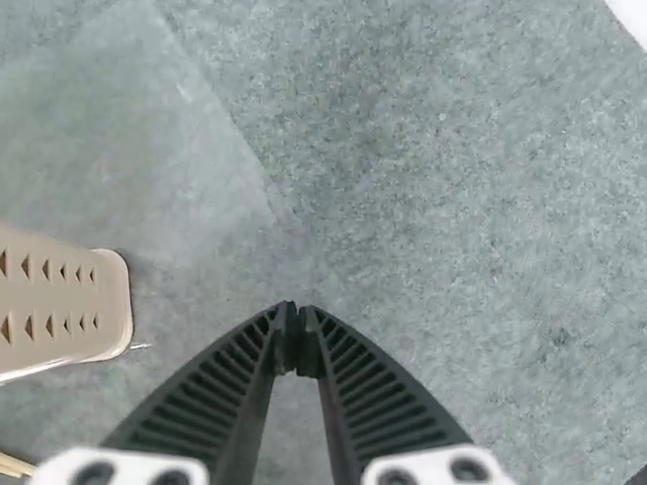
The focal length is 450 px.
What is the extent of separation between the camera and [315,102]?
339 mm

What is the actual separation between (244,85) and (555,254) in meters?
0.260

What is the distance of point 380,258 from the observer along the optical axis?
0.325 m

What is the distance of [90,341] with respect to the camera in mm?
256

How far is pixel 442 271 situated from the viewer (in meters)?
0.326

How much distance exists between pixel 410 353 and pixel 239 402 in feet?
0.784

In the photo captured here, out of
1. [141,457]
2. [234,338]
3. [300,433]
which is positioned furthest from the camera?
[300,433]

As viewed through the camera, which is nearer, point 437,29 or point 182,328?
point 182,328

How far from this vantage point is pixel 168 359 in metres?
0.306

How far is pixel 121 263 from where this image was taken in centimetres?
31.0

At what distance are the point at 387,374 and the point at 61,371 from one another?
0.281 metres

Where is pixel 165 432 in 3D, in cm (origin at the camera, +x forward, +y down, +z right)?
(8.3, 3.5, -3.1)

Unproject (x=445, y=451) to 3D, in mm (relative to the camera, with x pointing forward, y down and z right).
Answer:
(78, 36, 19)

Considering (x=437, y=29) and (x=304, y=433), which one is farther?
(x=437, y=29)

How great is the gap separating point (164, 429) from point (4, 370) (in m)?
0.142

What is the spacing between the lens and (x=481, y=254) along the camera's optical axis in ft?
1.081

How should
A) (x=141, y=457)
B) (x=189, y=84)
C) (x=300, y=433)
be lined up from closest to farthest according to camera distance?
1. (x=141, y=457)
2. (x=300, y=433)
3. (x=189, y=84)

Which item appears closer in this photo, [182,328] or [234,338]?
[234,338]

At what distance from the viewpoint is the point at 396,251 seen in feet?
1.070

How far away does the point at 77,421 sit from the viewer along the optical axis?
0.296 metres

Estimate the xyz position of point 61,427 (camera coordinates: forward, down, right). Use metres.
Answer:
(0.295, 0.120, -0.176)

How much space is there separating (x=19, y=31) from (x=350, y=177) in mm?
267

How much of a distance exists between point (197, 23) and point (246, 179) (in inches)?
4.97
